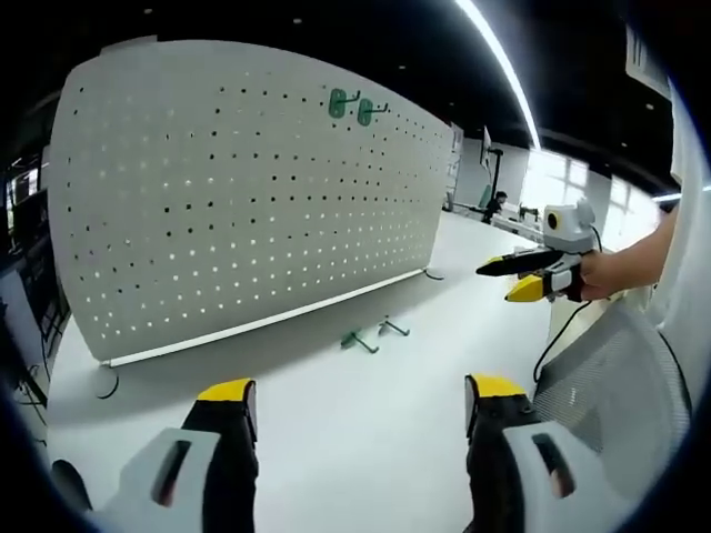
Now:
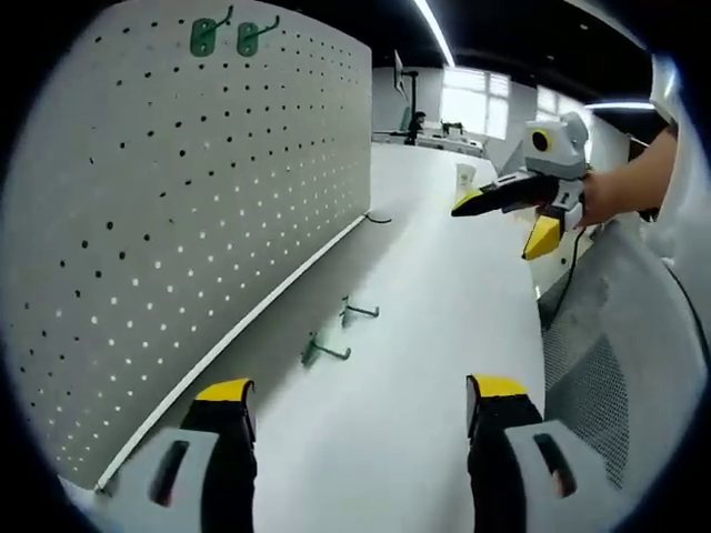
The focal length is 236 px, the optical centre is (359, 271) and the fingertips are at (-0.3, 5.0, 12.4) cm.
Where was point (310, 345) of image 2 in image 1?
[351, 335]
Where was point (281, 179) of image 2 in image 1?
[361, 220]
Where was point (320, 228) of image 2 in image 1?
[376, 267]
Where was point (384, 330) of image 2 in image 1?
[411, 346]
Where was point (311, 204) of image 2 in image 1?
[374, 247]
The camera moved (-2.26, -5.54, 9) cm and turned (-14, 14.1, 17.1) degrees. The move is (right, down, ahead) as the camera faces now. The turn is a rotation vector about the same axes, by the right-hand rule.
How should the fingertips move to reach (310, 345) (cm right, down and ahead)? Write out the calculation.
Same point in image 1: (351, 335)
Lens distortion: small
With the camera's turn undone = (351, 335) rotated by (14, -14.1, -17.1) degrees = (304, 286)
Disparity in y = 286 - 345 = -59 px
Pixels from centre = 286 - 271 = 15 px
Depth = (focal length * move down - pixels from centre * move ahead) / disparity = (236 * (-5.54) - 15 * 9) / (-59) = (-1307.44 - 135) / (-59) = -1442.44 / (-59) = 24.4 cm
Right of the camera ~ -5.3 cm
Down from the camera ~ 8.0 cm
From the fingertips = (right, down, depth) - fingertips = (-5.3, 8.0, 24.4) - (-0.3, 5.0, 12.4) = (-5.0, 3.0, 12.0) cm
Between the fingers? no
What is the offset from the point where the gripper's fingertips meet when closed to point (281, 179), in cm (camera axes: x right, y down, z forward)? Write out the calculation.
Same point in image 1: (361, 220)
Lens distortion: too large to triangulate
Depth by eye ~ 25.0 cm
Right of the camera ~ -9.1 cm
Down from the camera ~ -10.8 cm
From the fingertips = (right, down, depth) - fingertips = (-9.1, -10.8, 25.0) - (-0.3, 5.0, 12.4) = (-8.8, -15.8, 12.6) cm
Between the fingers? no
